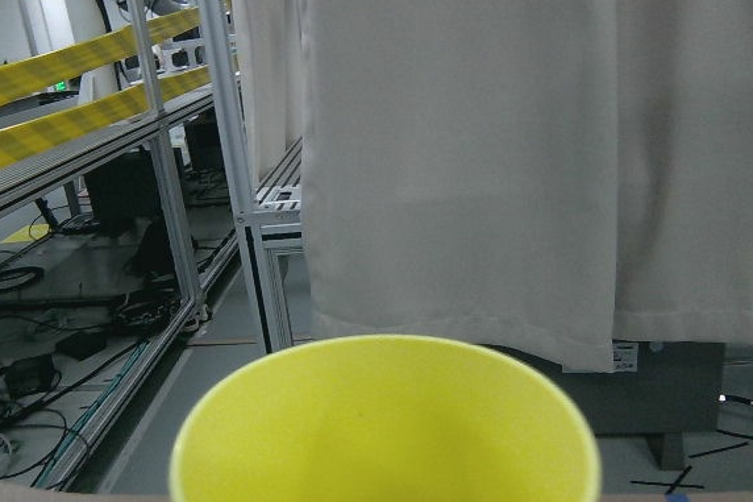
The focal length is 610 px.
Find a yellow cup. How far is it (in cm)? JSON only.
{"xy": [371, 435], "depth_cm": 14.7}
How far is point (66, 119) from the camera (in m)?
1.614
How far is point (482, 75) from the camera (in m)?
0.795
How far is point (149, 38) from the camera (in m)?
2.034
